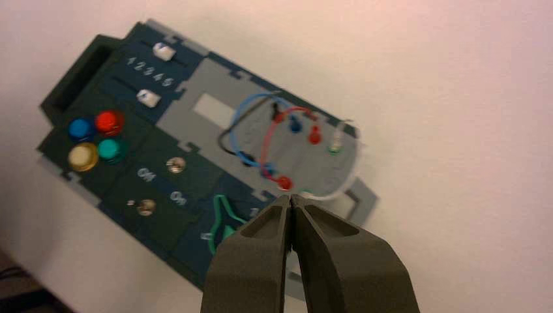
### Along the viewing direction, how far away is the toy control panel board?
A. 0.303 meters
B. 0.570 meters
A

